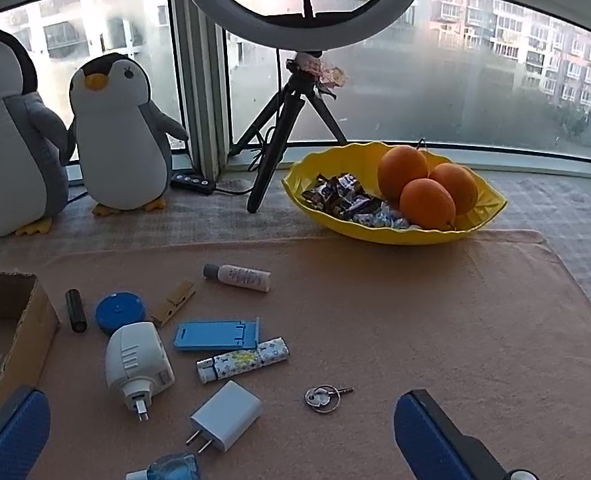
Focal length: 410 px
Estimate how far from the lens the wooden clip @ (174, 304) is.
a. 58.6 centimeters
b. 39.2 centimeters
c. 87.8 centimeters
b. 39.2 centimeters
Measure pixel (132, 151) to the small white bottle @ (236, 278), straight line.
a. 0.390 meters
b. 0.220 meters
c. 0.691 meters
b. 0.220 meters
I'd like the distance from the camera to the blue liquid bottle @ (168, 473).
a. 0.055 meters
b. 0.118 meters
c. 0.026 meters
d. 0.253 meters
d. 0.253 meters
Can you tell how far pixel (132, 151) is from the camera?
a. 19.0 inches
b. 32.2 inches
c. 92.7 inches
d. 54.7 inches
a. 19.0 inches
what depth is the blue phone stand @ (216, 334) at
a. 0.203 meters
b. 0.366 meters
b. 0.366 meters
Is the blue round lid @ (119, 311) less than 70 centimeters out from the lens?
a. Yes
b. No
a. Yes
